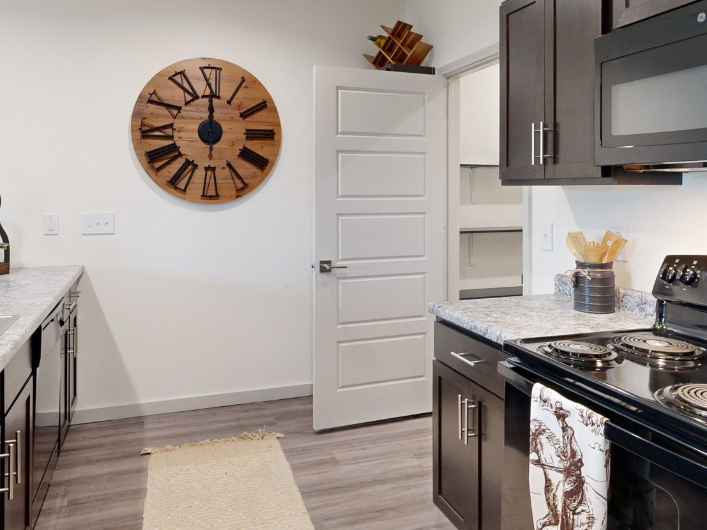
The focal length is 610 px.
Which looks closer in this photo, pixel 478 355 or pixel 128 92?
pixel 478 355

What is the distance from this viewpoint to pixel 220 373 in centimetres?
369

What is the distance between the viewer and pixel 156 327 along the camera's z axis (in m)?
3.54

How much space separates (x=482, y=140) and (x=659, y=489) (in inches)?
133

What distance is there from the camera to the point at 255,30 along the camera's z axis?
11.9 feet

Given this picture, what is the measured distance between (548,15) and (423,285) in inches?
68.4

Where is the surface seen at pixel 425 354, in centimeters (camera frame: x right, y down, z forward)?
(42, 52, 351)

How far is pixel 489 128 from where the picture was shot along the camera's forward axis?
4285 millimetres

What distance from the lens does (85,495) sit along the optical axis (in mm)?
2557

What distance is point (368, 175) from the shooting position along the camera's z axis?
3.34 m

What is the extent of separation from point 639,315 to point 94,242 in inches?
109

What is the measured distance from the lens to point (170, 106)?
3473 millimetres

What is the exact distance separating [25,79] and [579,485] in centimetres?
328

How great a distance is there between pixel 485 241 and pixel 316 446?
2.12 meters

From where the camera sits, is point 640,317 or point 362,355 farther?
point 362,355

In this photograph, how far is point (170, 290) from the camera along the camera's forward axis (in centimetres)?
355

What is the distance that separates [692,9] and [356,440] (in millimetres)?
2416

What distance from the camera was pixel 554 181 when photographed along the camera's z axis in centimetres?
209

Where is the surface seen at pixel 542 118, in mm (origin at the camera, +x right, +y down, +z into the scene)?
(647, -501, 2097)

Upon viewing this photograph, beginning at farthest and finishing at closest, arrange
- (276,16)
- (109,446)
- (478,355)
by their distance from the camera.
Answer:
(276,16), (109,446), (478,355)

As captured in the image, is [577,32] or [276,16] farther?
[276,16]

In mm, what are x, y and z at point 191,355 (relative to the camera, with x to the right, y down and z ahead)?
(-972, 546, 3624)

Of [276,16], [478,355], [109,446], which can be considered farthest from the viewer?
[276,16]
